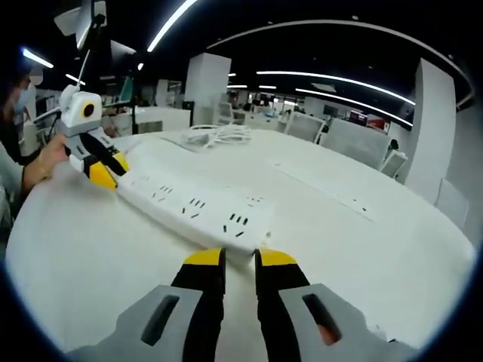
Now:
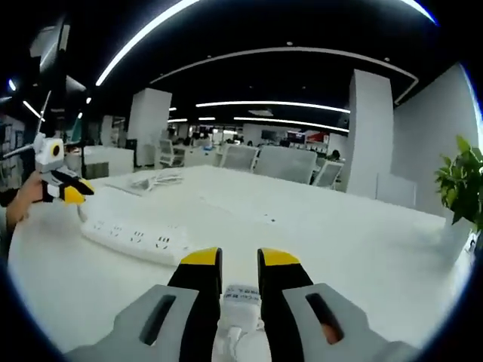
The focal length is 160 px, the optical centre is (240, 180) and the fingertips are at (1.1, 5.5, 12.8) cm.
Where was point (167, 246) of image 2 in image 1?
[244, 231]
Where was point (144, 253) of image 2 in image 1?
[198, 236]
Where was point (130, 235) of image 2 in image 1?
[183, 204]
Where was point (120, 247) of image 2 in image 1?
[164, 219]
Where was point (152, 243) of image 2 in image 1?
[218, 222]
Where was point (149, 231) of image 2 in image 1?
[214, 200]
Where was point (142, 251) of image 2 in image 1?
[196, 232]
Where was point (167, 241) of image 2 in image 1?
[245, 223]
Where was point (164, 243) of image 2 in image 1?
[240, 227]
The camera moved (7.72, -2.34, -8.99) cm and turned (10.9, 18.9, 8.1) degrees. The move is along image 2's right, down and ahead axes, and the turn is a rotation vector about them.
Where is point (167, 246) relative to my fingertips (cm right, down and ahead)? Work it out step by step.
Same point in image 1: (244, 231)
Lens distortion: too large to triangulate
Estimated depth ≈ 21.2 cm
Right of the camera ≈ -11.1 cm
Down from the camera ≈ 10.1 cm
Offset = (right, down, depth) − fingertips = (-11.1, 10.1, 21.2) − (1.1, 5.5, 12.8) = (-12.2, 4.6, 8.4) cm
Is that point where the fingertips would close? no
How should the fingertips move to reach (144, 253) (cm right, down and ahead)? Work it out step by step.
Same point in image 1: (198, 236)
Lens distortion: too large to triangulate
Estimated depth ≈ 19.2 cm
Right of the camera ≈ -14.5 cm
Down from the camera ≈ 11.1 cm
Offset = (right, down, depth) − fingertips = (-14.5, 11.1, 19.2) − (1.1, 5.5, 12.8) = (-15.6, 5.6, 6.4) cm
Is that point where the fingertips would close? no
